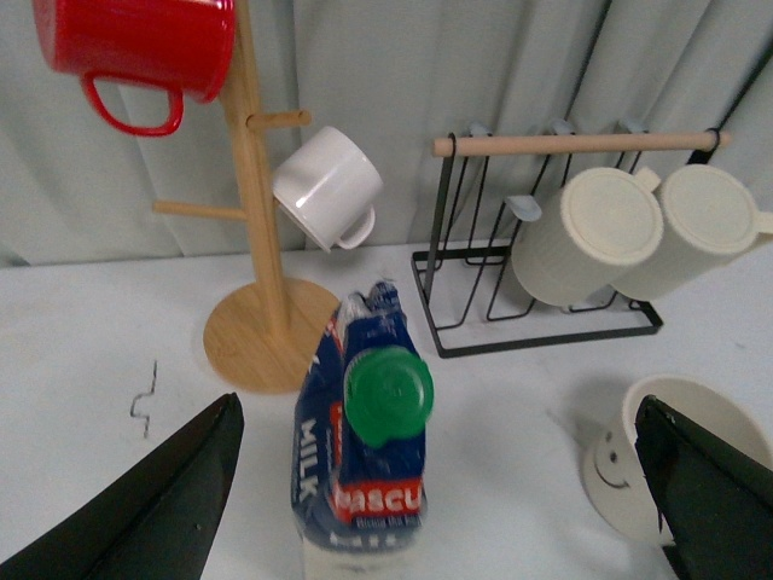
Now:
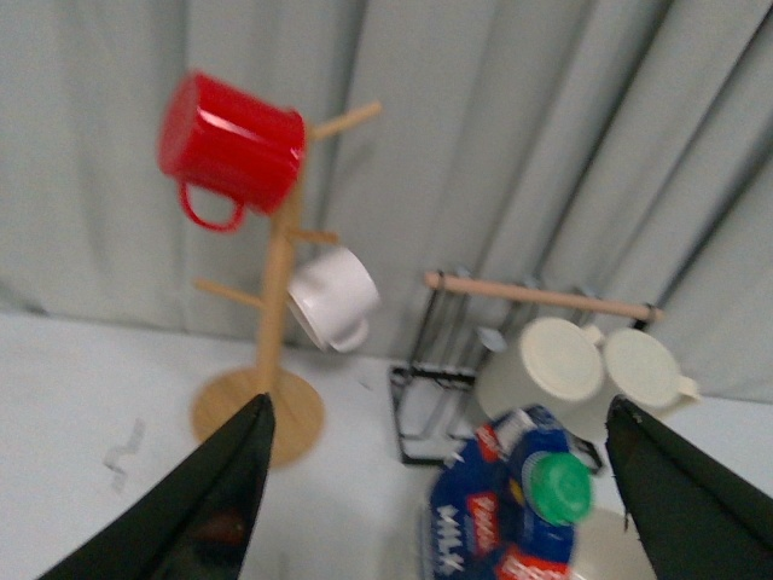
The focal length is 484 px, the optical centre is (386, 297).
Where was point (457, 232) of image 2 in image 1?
[464, 80]
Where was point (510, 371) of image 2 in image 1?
[548, 239]
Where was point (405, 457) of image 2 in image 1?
[442, 350]
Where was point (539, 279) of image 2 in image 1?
[571, 122]
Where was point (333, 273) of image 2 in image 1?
[322, 160]
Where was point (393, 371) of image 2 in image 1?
[416, 258]
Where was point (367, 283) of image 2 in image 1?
[364, 164]
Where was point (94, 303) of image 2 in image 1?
[73, 244]
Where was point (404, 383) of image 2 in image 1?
[430, 269]
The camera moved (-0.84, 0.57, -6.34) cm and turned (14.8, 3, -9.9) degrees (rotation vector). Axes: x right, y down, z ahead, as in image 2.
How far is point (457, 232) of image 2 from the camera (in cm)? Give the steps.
In image 1: (464, 80)
Lens distortion: small
Corrected for the turn = (464, 80) rotated by (-14.8, -3, 9.9) degrees = (456, 231)
Parallax in x = 456 - 457 = -1 px, too small to triangulate
Depth ≈ 47.5 cm
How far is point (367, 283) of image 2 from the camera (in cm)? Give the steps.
In image 1: (364, 164)
Lens distortion: small
Corrected for the turn = (364, 164) rotated by (-14.8, -3, 9.9) degrees = (352, 288)
Parallax in x = 352 - 367 = -15 px
Pixels from centre = 352 - 386 = -34 px
Depth = (focal length × move right - pixels from centre × move ahead) / parallax = (484 × (-0.84) - (-34) × (-6.34)) / (-15) = (-406.56 - 215.56) / (-15) = -622.12 / (-15) = 41.5 cm
